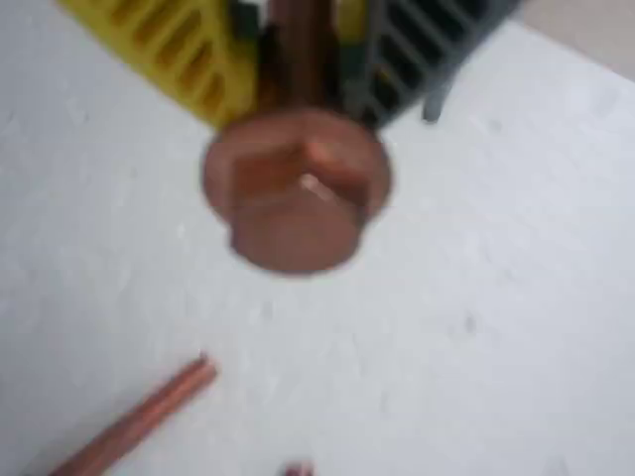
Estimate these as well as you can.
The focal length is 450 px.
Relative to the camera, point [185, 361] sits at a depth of two hundred ninety-eight millimetres.
